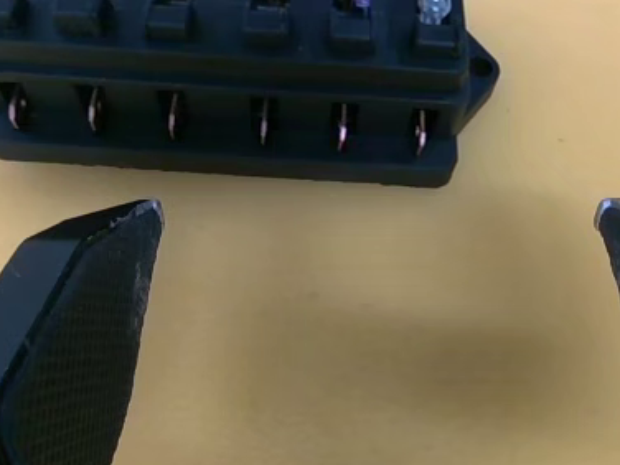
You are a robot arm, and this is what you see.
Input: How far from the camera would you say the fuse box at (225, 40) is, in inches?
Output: 4.3 in
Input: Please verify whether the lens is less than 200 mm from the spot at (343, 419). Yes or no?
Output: Yes
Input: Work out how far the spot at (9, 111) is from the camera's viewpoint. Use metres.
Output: 0.119 m
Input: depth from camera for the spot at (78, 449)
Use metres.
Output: 0.073 m
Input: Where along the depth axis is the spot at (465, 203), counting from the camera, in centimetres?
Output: 12.6 cm
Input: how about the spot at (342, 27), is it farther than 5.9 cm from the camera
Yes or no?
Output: Yes
